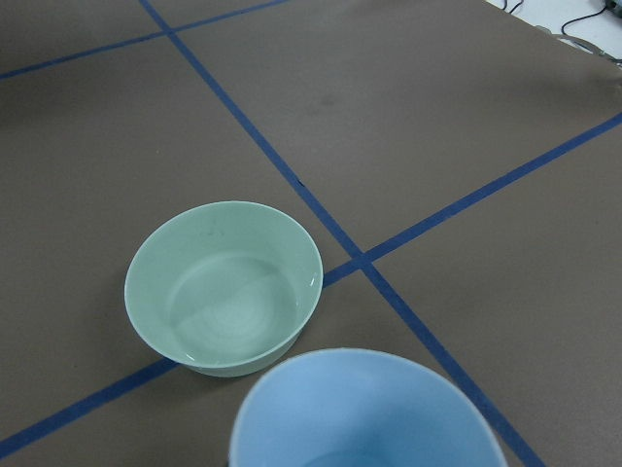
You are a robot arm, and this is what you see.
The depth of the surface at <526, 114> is 17.9 inches.
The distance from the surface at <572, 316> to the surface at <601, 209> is 4.6 inches.
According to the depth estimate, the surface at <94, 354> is 11.5 inches from the camera.
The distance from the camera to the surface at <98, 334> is 11.8 inches.
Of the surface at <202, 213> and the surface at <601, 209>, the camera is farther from the surface at <601, 209>.
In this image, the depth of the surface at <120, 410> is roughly 10.6 inches.
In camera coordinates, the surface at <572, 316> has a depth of 12.4 inches.
